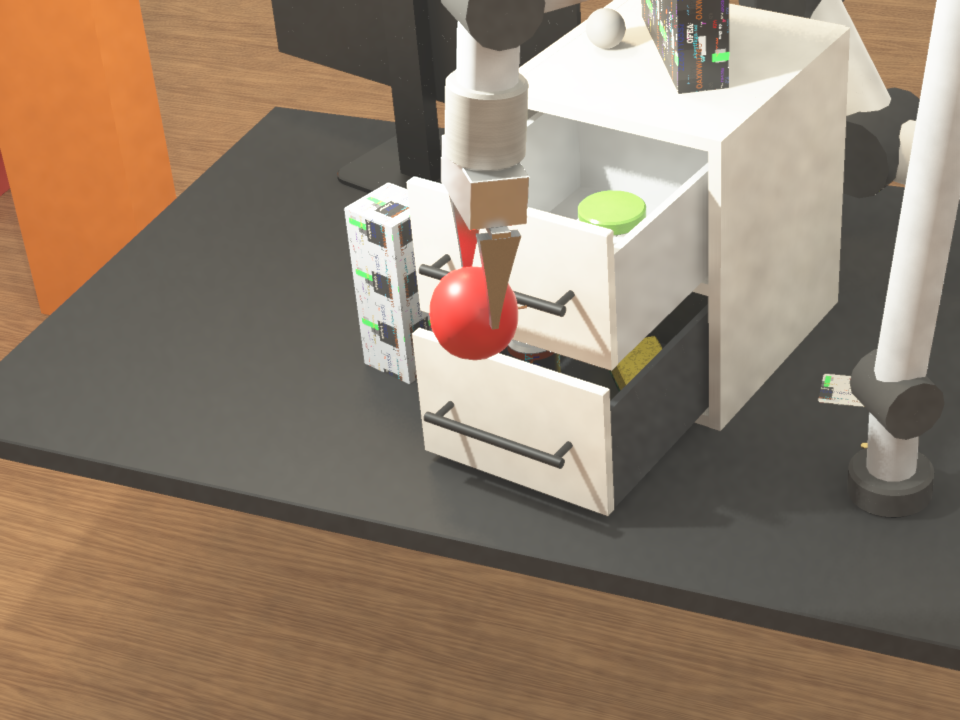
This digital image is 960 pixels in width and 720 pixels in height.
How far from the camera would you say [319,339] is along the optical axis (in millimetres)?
2152

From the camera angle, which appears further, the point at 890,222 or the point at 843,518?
the point at 890,222

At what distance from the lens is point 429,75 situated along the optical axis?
2.35 meters

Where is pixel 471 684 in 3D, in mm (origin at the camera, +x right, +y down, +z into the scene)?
(-12, 473, 2645)

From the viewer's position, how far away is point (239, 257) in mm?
2325

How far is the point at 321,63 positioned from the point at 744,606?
1111mm

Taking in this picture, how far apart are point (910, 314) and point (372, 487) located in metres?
0.58

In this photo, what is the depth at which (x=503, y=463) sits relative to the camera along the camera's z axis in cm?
186.8

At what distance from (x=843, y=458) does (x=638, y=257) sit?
34.8cm

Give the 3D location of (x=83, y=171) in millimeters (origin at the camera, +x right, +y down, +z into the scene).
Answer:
(-727, -345, 3324)

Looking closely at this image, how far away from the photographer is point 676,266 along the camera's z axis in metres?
1.80

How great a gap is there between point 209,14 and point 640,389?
10.589 ft

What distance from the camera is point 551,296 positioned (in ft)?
5.68

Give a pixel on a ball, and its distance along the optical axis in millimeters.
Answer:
(605, 28), 1916 millimeters

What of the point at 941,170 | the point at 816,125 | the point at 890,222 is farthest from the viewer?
the point at 890,222

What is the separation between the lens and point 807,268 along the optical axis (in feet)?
6.66

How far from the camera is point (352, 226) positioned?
78.41 inches

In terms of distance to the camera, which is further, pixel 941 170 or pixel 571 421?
pixel 571 421
